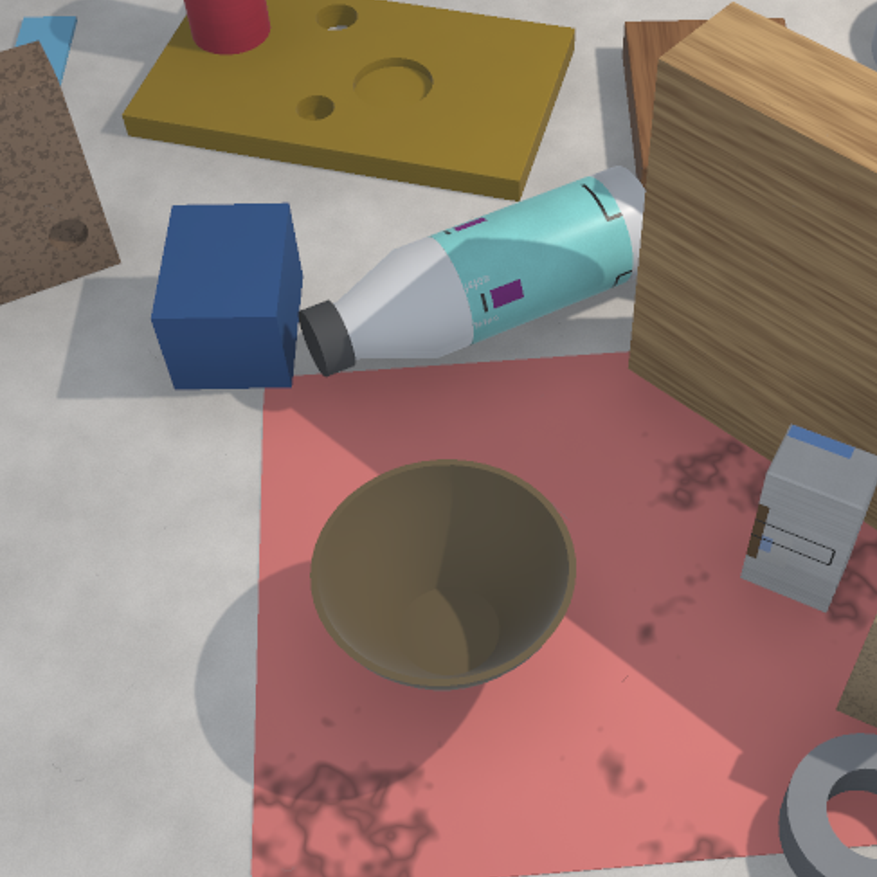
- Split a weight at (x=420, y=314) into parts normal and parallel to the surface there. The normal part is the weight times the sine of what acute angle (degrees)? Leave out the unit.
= 34
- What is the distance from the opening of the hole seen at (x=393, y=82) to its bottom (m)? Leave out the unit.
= 0.006
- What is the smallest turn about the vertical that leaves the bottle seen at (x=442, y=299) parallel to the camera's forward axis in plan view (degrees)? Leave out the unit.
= 68
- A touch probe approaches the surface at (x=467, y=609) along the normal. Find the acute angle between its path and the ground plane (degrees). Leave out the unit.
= 90
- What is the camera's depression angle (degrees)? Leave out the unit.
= 52
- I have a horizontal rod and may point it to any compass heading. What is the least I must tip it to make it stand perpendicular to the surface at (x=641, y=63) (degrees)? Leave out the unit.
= 90
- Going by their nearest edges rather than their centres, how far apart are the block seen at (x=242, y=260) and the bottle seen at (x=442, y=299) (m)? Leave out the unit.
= 0.005
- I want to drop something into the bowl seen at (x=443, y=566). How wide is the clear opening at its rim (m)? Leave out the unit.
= 0.089
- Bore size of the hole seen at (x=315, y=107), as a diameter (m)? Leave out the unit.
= 0.019
